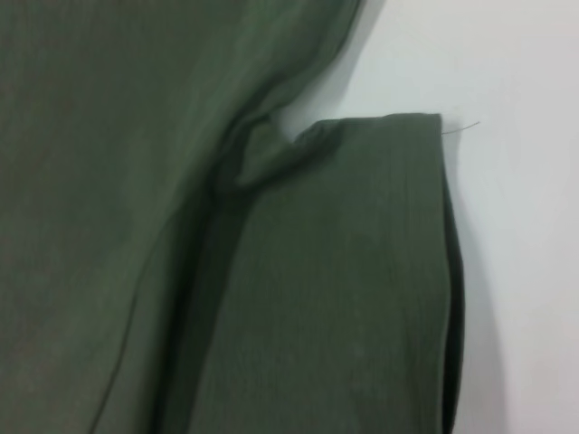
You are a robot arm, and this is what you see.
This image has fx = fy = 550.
> How far into the scene is point x=191, y=366, counting from the camera?
a) 12.2 cm
b) 36.6 cm
c) 7.1 cm
d) 21.2 cm
d) 21.2 cm
> I want to know how far point x=286, y=230 is from the camera.
a) 15.5 cm
b) 22.1 cm
b) 22.1 cm
> point x=44, y=307 further than 40 cm from cam
a) Yes
b) No
b) No
